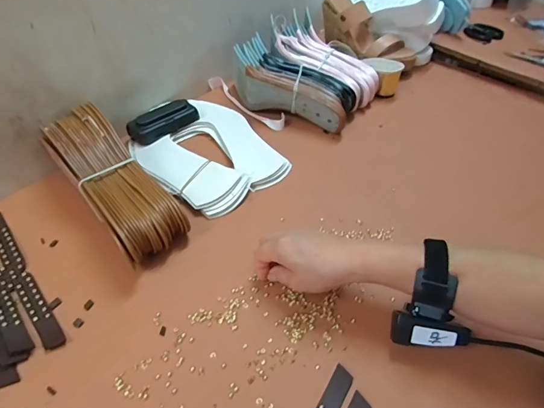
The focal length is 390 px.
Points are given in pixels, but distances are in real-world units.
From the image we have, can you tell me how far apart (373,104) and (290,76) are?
0.172 meters

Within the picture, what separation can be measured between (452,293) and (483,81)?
573mm

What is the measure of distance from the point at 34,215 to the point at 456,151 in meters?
0.642

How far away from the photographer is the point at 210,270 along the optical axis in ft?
1.508

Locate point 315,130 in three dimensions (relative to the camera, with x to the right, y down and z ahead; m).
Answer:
(0.073, -0.122, 0.635)

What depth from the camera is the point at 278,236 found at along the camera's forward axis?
41.4 cm

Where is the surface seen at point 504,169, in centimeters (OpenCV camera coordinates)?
(39.1, -5.8, 61.6)

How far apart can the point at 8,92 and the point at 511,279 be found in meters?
0.586

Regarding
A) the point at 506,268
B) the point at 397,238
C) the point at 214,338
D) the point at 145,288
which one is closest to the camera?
the point at 506,268

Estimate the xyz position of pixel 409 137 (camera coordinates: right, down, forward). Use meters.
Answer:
(0.237, -0.113, 0.640)

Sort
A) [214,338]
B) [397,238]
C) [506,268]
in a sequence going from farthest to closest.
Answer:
[397,238] → [214,338] → [506,268]

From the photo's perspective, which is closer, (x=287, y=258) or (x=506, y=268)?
(x=506, y=268)

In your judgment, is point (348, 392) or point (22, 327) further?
point (22, 327)

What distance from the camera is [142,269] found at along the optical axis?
460mm

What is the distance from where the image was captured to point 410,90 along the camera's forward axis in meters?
0.717

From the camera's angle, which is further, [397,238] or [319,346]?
[397,238]

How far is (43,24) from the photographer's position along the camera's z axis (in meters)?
0.490

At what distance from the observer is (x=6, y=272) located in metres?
0.457

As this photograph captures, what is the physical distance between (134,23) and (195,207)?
288 millimetres

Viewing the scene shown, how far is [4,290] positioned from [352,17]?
71.1 cm

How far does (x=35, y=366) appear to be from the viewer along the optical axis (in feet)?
1.274

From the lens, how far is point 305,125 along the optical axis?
0.639 meters

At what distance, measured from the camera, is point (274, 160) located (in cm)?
56.6
